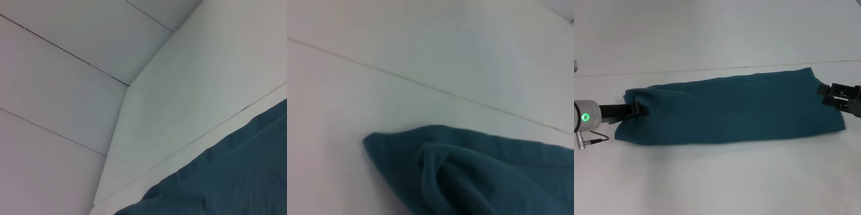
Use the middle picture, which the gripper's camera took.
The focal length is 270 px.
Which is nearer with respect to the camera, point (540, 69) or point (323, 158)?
point (323, 158)

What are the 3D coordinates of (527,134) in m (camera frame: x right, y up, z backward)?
(0.141, -0.035, -0.387)

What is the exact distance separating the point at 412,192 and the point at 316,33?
0.186 metres

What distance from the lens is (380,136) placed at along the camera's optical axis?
243mm

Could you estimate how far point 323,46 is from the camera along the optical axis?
275 millimetres

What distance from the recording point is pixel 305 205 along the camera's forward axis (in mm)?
183

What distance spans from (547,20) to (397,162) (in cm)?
77.7

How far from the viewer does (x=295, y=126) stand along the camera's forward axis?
0.211 meters

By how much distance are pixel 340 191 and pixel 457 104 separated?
183 millimetres

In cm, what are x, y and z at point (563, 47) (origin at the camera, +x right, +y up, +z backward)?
(36.7, 16.8, -74.7)

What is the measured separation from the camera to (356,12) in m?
0.336

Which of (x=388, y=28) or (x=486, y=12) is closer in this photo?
(x=388, y=28)

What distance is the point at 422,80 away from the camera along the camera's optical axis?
0.328 m

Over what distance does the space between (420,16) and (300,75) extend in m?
0.231

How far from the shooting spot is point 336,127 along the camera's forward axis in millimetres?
229

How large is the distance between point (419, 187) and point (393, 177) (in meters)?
0.025

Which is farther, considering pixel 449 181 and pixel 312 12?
pixel 312 12

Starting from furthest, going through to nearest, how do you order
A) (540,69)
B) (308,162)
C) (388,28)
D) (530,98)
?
1. (540,69)
2. (530,98)
3. (388,28)
4. (308,162)

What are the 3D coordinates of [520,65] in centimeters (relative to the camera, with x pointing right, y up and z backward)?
(17.3, 8.2, -51.5)

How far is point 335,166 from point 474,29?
1.258 feet

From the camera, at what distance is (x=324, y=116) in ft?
0.753

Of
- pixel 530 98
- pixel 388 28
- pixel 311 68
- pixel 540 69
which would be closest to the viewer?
pixel 311 68

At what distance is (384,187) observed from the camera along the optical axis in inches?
8.74
